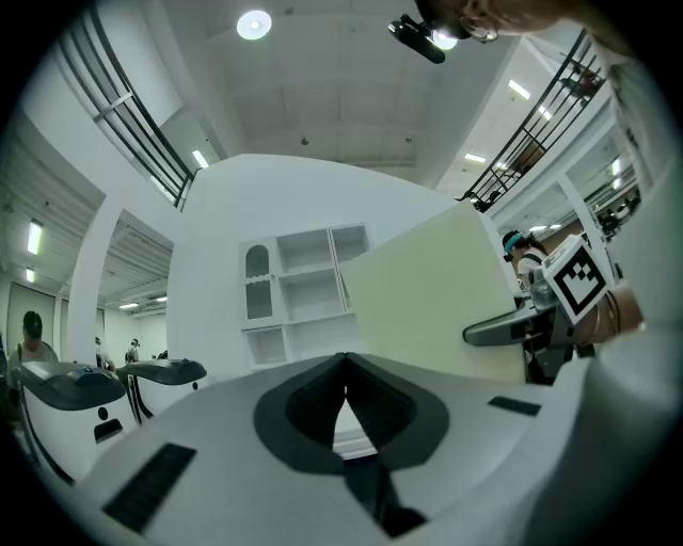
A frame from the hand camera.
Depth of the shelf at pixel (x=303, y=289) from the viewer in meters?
Somewhere near 1.22 m.

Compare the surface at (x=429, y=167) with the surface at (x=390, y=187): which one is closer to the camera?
The surface at (x=390, y=187) is nearer.

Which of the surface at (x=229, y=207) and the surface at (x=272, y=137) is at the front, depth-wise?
The surface at (x=229, y=207) is in front.

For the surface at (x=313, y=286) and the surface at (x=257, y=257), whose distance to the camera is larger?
It's the surface at (x=313, y=286).

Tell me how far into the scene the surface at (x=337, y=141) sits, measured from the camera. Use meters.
Approximately 3.57 m.

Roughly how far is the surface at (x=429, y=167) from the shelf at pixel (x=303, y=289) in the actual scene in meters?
Just about 5.56 m.

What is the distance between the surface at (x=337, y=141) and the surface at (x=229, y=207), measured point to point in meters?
3.68 m or so.

